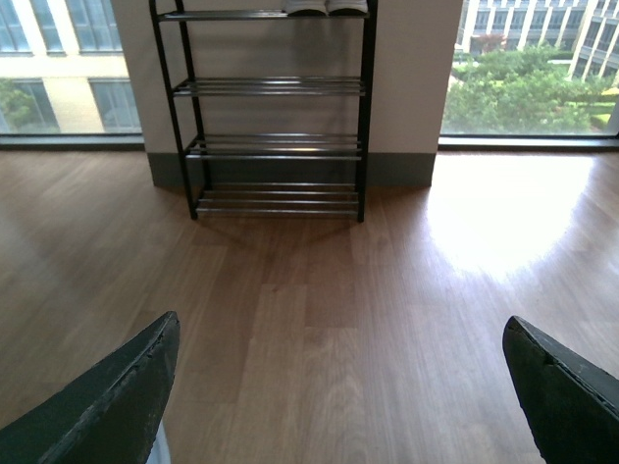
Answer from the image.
How distant is the spot at pixel (463, 453) from the spot at pixel (575, 382), in centimetres?
59.5 cm
Compute the depth of the spot at pixel (110, 235) in camera coordinates. (in centimetres)
106.6 cm
hey which is further back, the spot at pixel (144, 407) or the spot at pixel (463, 453)
The spot at pixel (463, 453)
Checking: how far is the spot at pixel (465, 109) from my camera right now, in centimetres?
151.5 cm
how far away is the spot at pixel (405, 223) from the camera in this shot
(in centimetres)
112.6 cm
Measure the spot at pixel (110, 235) to the spot at pixel (144, 407), straight line. (in centimetres)
111.0 cm
